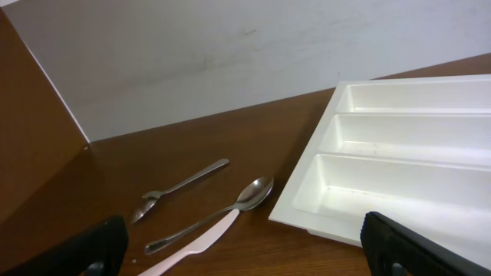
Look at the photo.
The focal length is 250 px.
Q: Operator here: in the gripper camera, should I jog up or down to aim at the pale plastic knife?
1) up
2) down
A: 2
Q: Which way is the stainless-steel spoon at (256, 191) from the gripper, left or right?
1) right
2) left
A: 1
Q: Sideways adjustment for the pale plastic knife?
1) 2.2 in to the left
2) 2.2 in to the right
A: 1
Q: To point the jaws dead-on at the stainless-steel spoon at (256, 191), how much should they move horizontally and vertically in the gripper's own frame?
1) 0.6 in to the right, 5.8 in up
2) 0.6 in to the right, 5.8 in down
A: 2
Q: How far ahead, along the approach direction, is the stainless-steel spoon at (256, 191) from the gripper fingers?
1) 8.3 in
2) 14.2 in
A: 1
